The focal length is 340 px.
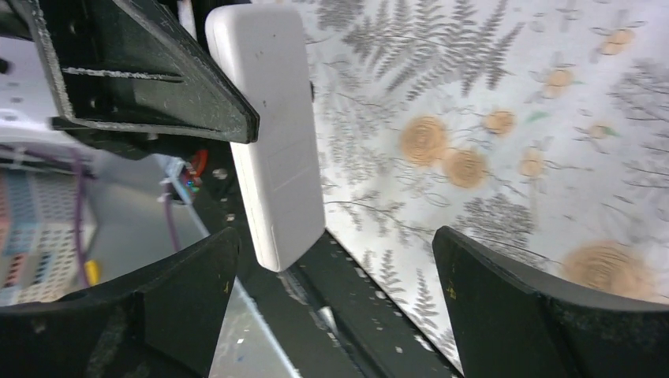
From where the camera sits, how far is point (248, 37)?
138 millimetres

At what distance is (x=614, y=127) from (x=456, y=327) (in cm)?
17.0

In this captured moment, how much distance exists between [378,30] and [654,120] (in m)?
0.212

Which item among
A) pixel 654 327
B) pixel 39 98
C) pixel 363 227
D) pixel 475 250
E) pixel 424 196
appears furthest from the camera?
pixel 39 98

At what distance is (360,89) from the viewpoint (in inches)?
12.25

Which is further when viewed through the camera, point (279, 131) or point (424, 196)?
point (424, 196)

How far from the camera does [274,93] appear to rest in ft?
0.507

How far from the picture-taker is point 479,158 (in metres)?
0.245

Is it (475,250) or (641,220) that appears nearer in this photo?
(475,250)

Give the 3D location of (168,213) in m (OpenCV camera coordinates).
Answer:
(-0.240, 0.030, 0.481)

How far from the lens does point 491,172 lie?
0.239m

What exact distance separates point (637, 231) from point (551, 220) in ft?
0.137

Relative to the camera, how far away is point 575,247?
0.678ft

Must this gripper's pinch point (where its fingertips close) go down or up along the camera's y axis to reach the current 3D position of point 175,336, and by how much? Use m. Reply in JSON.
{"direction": "down", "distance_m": 0.021}

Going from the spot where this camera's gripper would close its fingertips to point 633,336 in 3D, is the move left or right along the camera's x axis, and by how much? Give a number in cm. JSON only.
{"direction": "right", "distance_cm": 4.4}

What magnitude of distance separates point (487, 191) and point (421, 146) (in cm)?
6.2

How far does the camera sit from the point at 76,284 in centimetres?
65.9

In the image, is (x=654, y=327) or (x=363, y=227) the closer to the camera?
(x=654, y=327)

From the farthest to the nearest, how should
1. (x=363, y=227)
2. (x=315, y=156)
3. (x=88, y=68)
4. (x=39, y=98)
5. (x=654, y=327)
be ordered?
(x=39, y=98) → (x=363, y=227) → (x=315, y=156) → (x=88, y=68) → (x=654, y=327)

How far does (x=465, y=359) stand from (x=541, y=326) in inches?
2.01

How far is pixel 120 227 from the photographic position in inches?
22.56

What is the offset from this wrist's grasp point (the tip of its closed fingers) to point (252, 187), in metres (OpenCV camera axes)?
(-0.039, -0.021, 0.012)

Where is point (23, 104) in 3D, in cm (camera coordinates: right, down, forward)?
(-29.3, -8.3, 31.5)

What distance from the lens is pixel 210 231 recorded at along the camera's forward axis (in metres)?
0.416

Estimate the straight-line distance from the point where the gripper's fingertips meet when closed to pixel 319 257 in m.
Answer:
0.177

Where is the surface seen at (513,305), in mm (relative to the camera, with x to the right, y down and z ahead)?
(43, 27, 82)

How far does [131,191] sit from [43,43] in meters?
0.484
